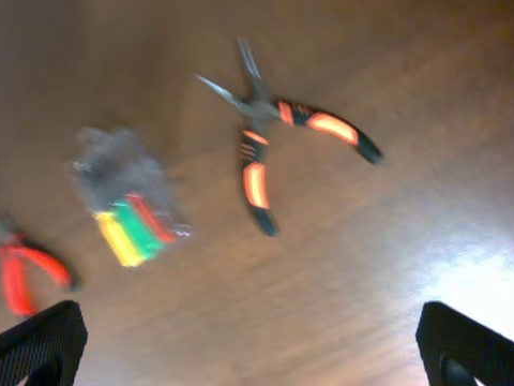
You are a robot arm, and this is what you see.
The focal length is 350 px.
From the tips of the fingers, how far forward along the approach axis is the handle at x=299, y=114?
(A) 0.12m (B) 0.22m
(B) 0.22m

Which side of the fingers is the red pliers at x=15, y=248 on, and how far over?
(A) 0.24m left (B) 0.24m right
(A) 0.24m left

need to line up on the handle at x=299, y=114, how much each way
(A) 0.04m right and 0.01m up (B) 0.04m left and 0.01m up
(A) 0.04m right and 0.01m up

How far should the end effector advance along its axis to be level with the red pliers at x=15, y=248?
(A) 0.11m (B) 0.22m
(B) 0.22m

